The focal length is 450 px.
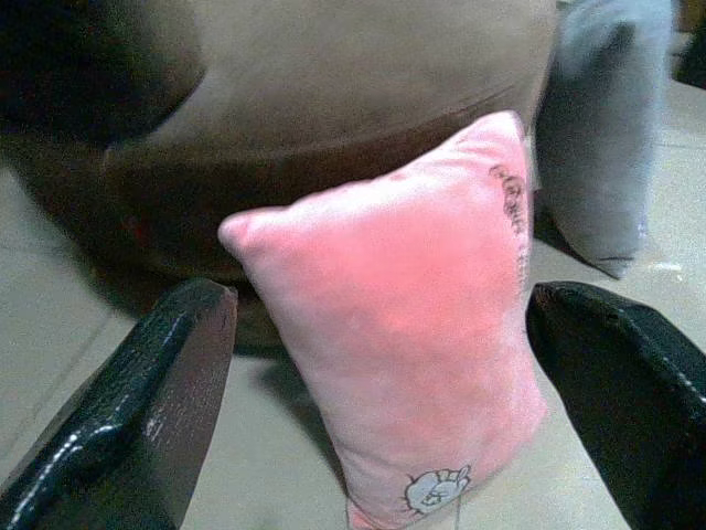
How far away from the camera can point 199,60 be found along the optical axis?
39.7cm

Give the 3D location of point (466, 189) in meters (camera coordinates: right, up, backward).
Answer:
(0.090, 0.057, -0.349)

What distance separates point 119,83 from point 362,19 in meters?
0.223

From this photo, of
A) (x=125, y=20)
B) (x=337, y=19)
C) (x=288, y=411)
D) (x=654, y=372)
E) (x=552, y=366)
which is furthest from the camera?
(x=288, y=411)

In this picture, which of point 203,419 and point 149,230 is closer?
point 203,419

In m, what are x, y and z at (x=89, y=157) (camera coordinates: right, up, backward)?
(-0.232, 0.094, -0.400)

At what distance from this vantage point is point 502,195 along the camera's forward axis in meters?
0.360

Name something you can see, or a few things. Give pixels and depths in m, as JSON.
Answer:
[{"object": "pink pillow", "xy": [407, 320], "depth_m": 0.341}]

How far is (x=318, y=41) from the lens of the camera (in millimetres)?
405

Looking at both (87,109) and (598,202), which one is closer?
(87,109)

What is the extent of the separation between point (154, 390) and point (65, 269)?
0.882 metres

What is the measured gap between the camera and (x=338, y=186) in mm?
382

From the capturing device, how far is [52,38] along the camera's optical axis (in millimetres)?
307

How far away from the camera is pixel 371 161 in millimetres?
380

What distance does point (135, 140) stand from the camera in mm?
383

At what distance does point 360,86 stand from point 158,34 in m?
0.159

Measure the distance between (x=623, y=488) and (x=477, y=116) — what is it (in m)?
0.381

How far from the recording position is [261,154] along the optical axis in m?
0.367
